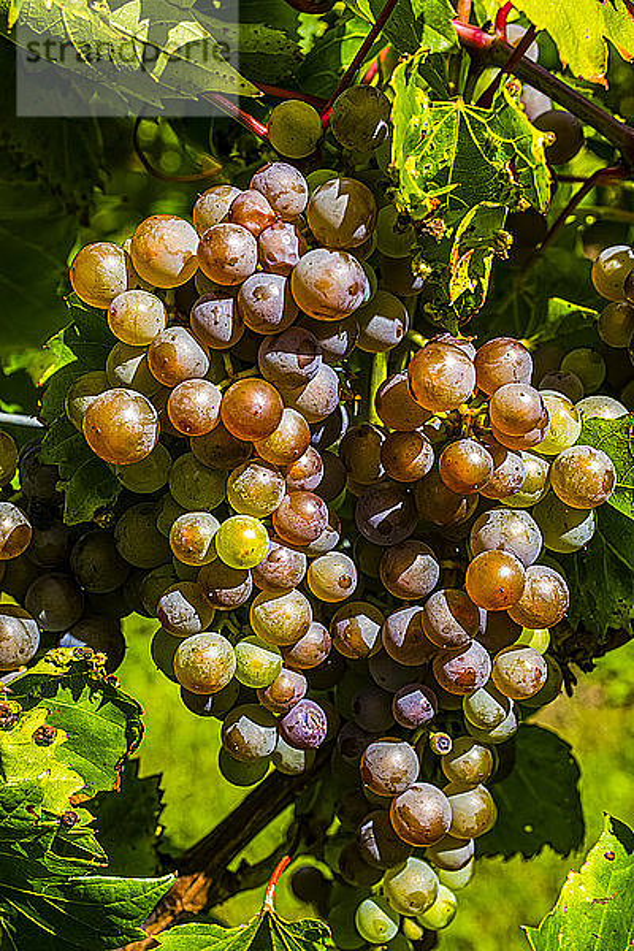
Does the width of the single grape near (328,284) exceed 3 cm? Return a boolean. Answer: false
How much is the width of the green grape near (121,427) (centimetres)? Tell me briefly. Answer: Probably around 1.6 cm.
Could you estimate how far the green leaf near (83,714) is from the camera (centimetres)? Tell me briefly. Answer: Approximately 37.2 cm.
